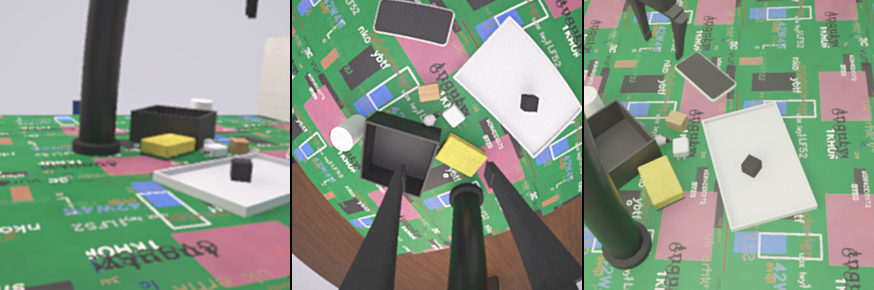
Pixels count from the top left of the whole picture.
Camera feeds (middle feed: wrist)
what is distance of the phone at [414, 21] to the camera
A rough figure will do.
I'd say 0.30 metres.
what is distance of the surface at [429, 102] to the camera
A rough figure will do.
I'd say 0.38 metres.
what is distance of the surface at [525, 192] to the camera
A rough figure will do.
I'd say 0.47 metres.
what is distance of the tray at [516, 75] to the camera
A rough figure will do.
I'd say 0.34 metres.
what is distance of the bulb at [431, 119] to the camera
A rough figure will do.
I'd say 0.38 metres.
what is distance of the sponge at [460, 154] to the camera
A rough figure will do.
I'd say 0.40 metres.
